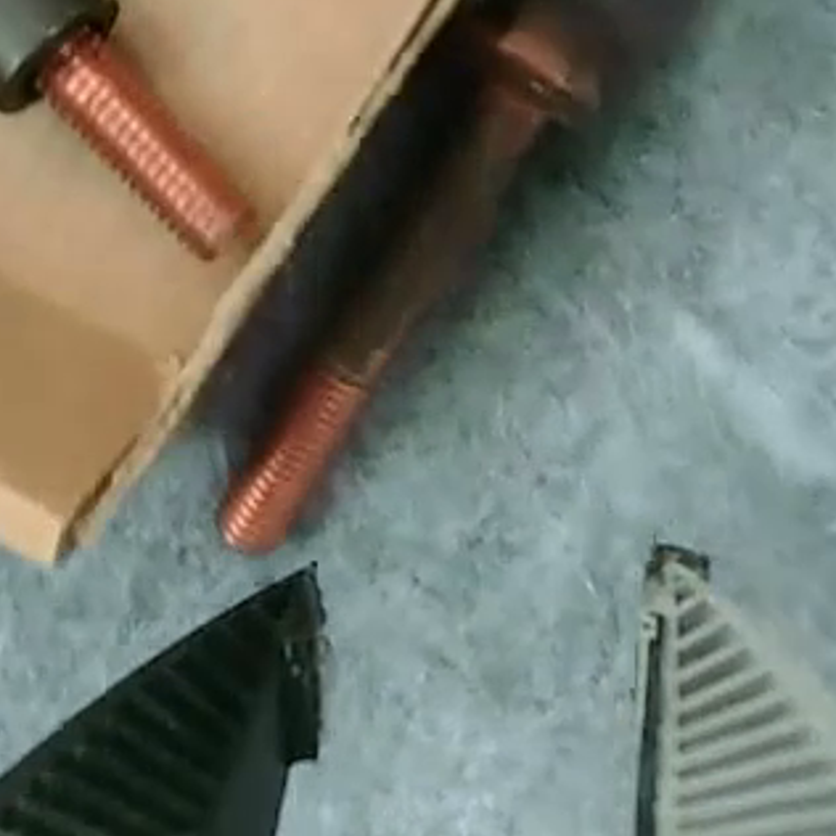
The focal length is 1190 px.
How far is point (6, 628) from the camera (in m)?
0.169
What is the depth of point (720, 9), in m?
0.130
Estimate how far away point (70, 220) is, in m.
0.148
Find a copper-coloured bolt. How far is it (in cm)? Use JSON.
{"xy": [538, 70], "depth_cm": 12.4}
